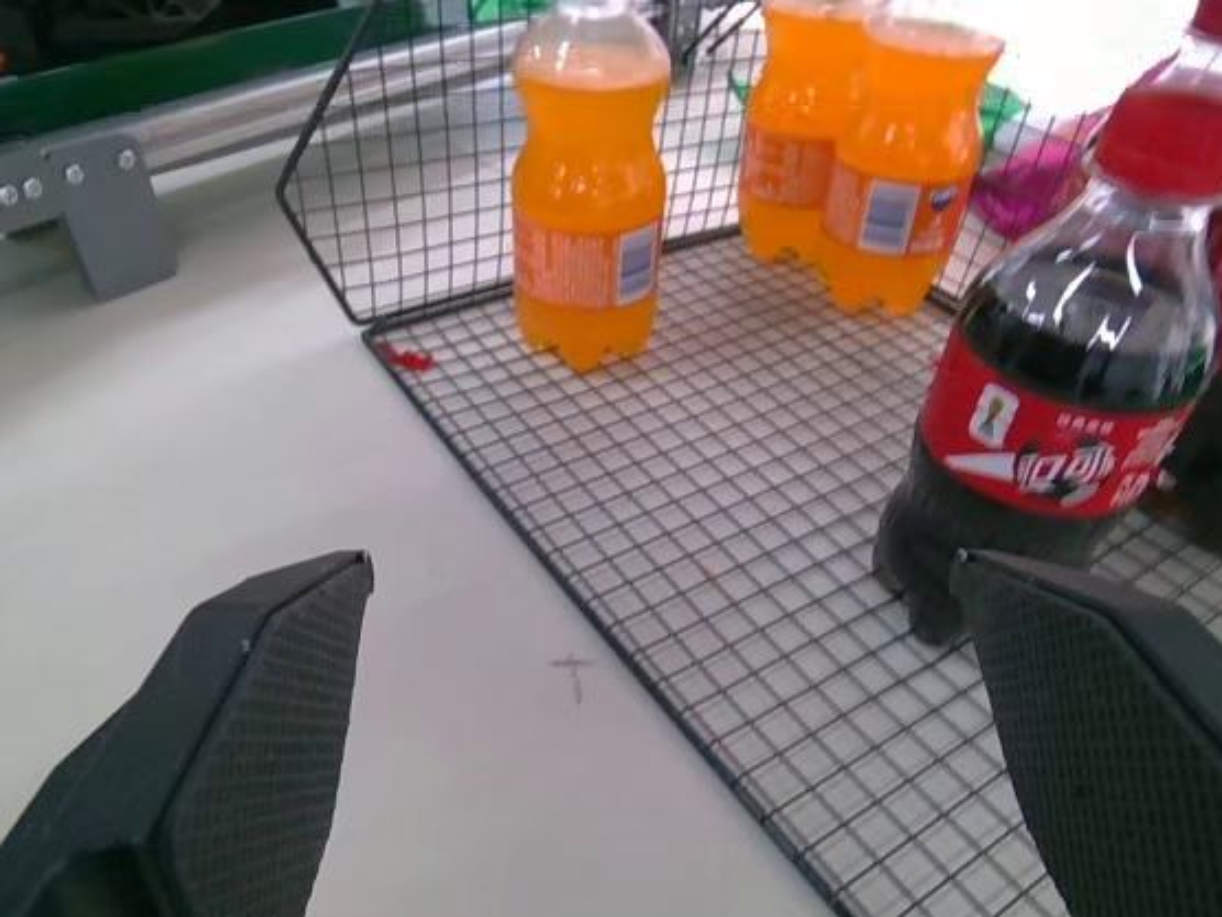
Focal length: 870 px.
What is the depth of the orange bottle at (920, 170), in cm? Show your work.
Real size ≈ 5.8 cm
Endpoints: (838, 152), (969, 181)
Size in pixels = √((969 − 838)² + (181 − 152)²) = 134 px
Distance from the camera = focal length × real size ÷ size in pixels = 870 × 5.8 ÷ 134 = 37.7 cm
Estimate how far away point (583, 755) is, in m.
0.25
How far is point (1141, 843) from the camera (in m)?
0.07
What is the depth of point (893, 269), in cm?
40.3
